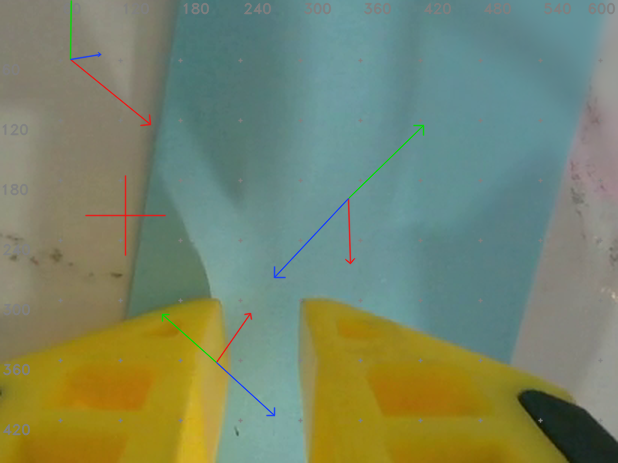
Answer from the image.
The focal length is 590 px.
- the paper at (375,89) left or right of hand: Right
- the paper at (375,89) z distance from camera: 9.8 cm
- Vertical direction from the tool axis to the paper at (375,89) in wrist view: Up
